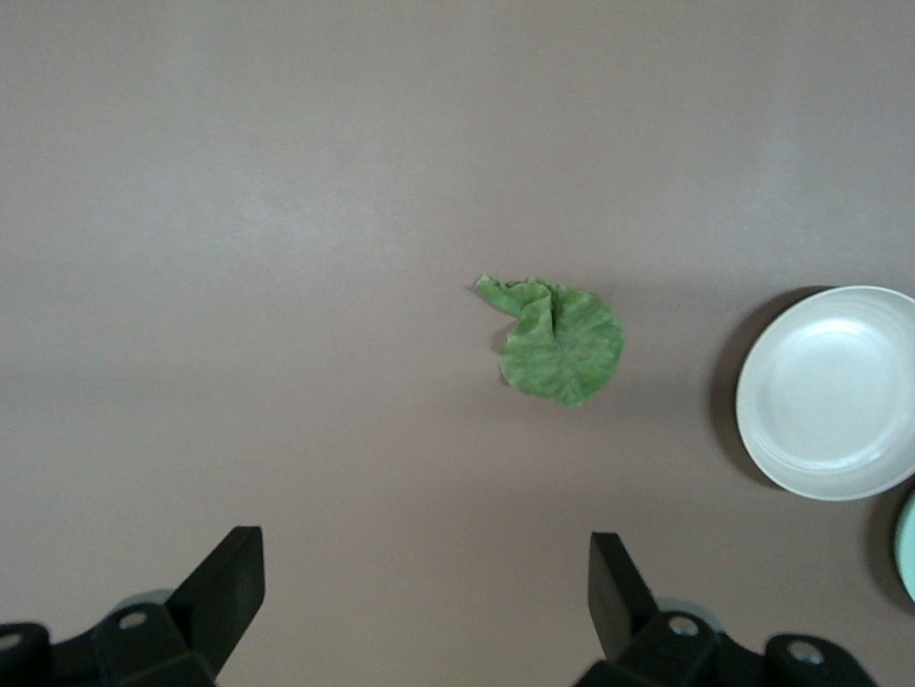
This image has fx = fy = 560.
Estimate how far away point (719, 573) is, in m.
0.546
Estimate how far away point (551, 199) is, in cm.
48.6
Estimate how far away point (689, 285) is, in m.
0.500
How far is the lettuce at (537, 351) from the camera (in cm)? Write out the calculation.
Actual size ≈ 10.1 cm
Edges: (524, 391), (559, 285)
Size in the image = sqrt((559 - 524)^2 + (391 - 285)^2) = 112 px
Depth = focal length * actual size / size in the image = 560 * 10.1 / 112 = 50.5 cm
